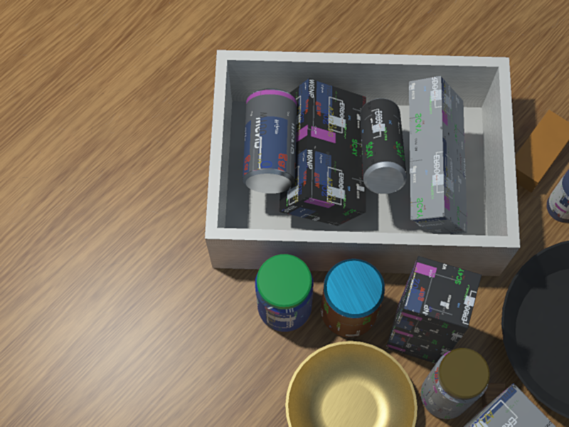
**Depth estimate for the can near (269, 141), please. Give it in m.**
1.19

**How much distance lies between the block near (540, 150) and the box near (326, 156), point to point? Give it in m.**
0.30

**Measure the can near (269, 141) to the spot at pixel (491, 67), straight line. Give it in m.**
0.31

